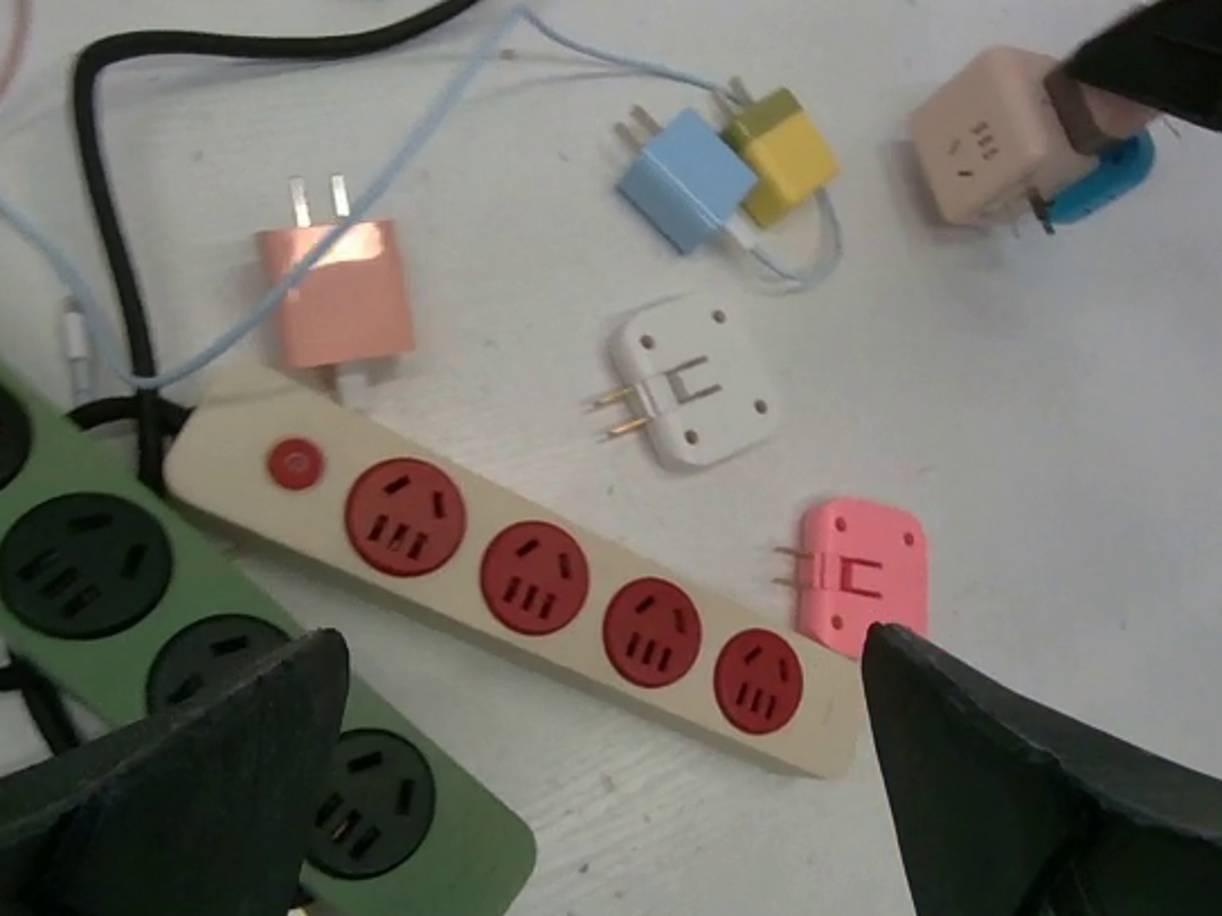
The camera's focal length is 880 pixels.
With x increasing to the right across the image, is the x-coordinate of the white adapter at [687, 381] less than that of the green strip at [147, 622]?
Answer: No.
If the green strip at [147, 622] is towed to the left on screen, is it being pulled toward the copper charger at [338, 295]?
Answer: No.
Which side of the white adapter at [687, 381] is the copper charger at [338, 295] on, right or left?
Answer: Left.
